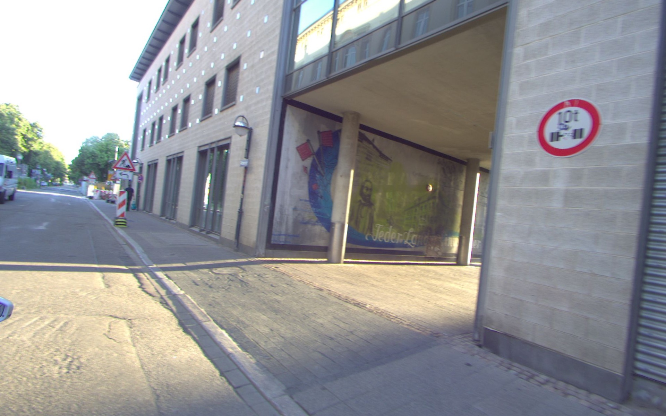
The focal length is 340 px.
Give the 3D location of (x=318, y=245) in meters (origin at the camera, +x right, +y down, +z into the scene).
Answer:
(-0.46, 0.82, 10.21)

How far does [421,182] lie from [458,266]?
11.8ft

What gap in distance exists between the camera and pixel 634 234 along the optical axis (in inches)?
121

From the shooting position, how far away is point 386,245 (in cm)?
1203

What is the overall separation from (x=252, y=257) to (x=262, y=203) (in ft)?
4.69

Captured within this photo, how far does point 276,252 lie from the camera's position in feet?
30.6

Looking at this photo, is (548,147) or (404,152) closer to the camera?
(548,147)

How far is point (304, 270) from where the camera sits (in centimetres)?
808

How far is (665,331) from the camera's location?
3.00 metres

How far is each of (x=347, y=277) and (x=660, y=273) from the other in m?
5.52

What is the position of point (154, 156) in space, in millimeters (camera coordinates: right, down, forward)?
(-11536, -3735, 21920)

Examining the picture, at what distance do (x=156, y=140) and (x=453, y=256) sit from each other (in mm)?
19094

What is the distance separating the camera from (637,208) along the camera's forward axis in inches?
121

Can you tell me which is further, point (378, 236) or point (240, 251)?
point (378, 236)

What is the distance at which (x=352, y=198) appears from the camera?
1088cm

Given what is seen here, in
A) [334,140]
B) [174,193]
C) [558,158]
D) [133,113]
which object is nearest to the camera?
[558,158]

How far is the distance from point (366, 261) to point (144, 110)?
24.5 metres

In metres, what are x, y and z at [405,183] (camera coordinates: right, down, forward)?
(2.59, -1.16, 12.41)

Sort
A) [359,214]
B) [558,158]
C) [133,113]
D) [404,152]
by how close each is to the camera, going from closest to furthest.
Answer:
[558,158] → [359,214] → [404,152] → [133,113]

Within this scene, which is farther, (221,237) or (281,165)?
(221,237)

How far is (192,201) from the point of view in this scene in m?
14.3

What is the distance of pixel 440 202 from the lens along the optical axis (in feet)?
45.2

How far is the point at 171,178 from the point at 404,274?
1371 cm
